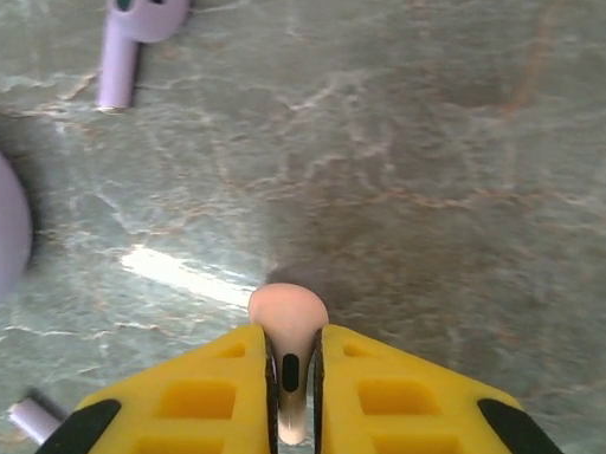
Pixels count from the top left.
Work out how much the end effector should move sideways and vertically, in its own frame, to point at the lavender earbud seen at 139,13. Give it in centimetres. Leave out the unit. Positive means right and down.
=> (-2.8, -6.3)
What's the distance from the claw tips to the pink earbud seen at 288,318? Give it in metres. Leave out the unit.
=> 0.007
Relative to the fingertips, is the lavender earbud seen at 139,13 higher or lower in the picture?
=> higher
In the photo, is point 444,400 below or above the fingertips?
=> below
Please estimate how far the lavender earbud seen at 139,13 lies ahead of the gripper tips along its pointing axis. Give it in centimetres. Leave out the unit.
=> 1.5
